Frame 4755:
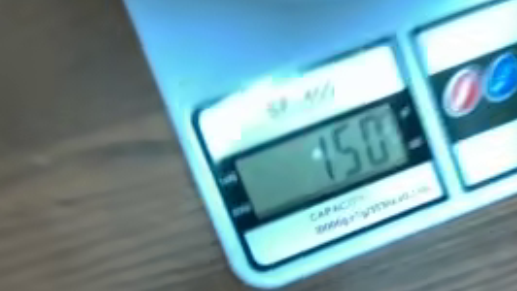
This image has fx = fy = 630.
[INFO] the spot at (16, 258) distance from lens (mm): 225
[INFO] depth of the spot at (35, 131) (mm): 229
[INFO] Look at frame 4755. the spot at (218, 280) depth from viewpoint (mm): 220
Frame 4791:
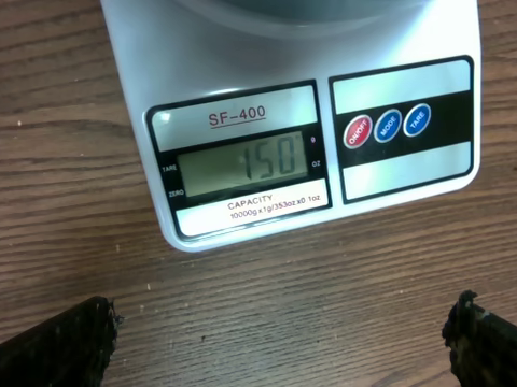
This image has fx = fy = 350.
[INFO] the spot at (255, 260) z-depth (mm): 172
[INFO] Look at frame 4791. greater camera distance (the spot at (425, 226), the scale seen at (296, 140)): spot at (425, 226)
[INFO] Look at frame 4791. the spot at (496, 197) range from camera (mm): 183
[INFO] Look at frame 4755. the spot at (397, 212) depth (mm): 203
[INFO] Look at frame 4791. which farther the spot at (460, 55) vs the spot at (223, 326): spot at (223, 326)
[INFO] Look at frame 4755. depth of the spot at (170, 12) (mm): 208
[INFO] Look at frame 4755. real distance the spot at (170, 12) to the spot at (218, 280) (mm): 89
